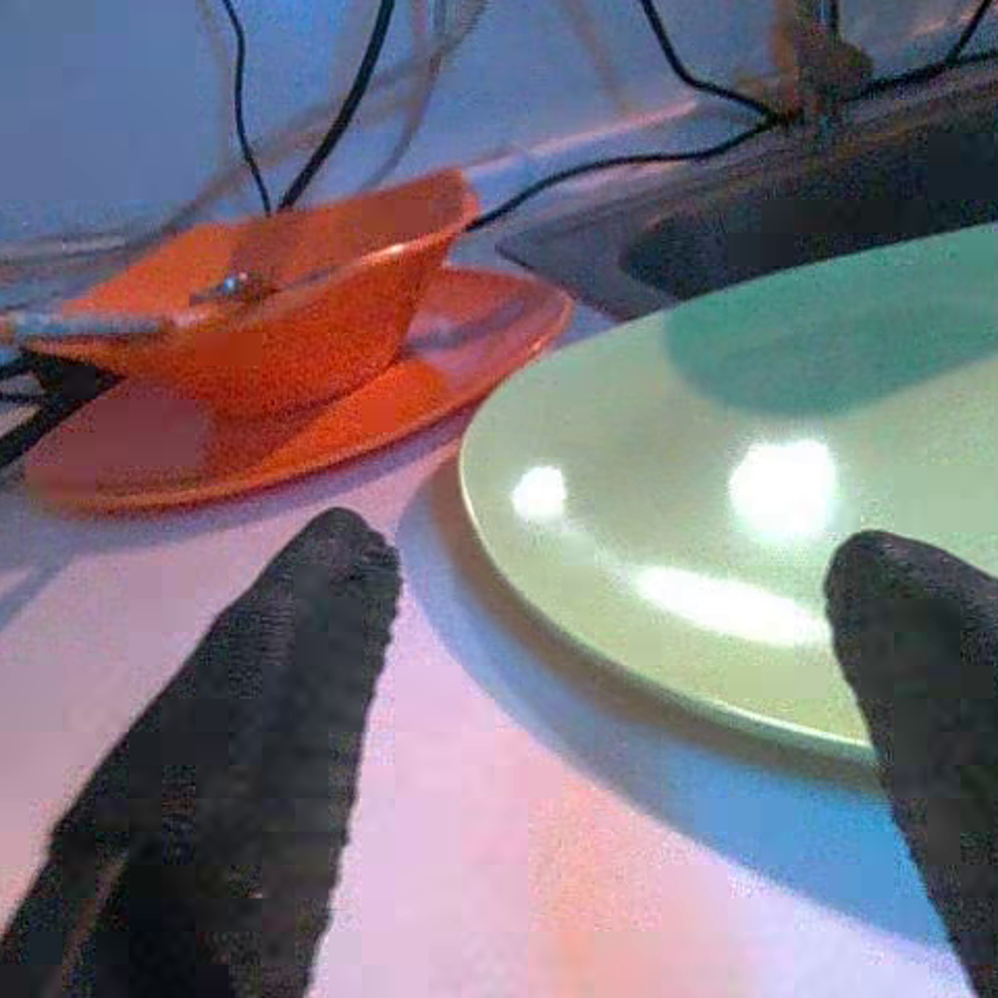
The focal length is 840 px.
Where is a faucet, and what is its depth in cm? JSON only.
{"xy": [834, 71], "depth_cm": 55.5}
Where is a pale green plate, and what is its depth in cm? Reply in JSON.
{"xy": [974, 394], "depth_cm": 23.6}
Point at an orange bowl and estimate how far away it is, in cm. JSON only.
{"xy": [304, 344], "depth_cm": 31.5}
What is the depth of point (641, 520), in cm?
21.3
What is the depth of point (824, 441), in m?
0.23
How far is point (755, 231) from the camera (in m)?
0.53
